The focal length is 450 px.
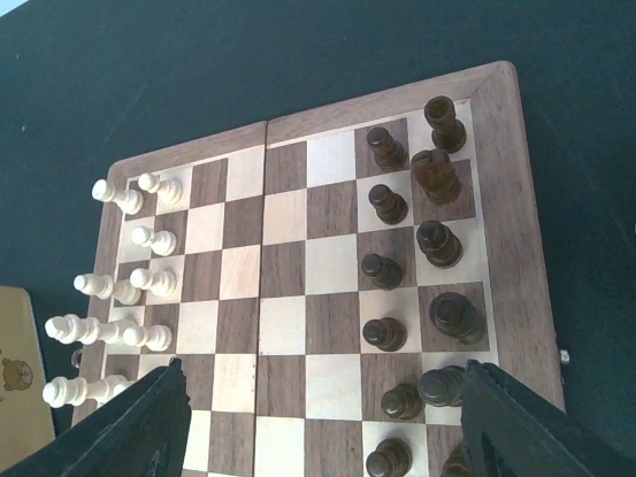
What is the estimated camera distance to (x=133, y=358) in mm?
281

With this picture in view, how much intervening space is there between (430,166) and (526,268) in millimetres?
62

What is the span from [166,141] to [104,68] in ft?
0.453

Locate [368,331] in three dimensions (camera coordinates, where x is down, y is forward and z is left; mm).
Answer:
(40, 193, -22)

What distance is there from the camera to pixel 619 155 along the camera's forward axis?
21.4cm

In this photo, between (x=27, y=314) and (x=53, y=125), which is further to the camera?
(x=53, y=125)

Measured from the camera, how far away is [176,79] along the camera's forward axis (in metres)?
0.370

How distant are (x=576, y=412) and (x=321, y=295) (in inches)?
4.95

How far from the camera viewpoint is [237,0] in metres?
0.364

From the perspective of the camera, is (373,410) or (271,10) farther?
(271,10)

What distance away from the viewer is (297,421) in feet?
0.733

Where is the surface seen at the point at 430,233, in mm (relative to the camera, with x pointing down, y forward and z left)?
(-2, 177, -44)

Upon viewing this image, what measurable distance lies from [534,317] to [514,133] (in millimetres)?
87

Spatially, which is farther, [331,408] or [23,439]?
[23,439]

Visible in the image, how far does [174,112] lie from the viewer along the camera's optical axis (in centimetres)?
36.1

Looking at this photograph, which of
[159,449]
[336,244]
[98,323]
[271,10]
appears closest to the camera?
[159,449]

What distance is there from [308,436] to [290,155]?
15.3cm

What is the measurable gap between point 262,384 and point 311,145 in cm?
13.6

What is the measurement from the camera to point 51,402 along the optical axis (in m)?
0.237

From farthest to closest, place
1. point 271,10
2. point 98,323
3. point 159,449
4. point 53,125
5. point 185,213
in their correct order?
point 53,125 > point 271,10 > point 185,213 > point 98,323 > point 159,449

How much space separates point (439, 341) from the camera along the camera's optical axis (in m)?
0.204

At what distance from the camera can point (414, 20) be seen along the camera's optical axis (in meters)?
0.284

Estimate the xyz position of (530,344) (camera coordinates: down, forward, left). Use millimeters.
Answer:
(44, 189, -89)
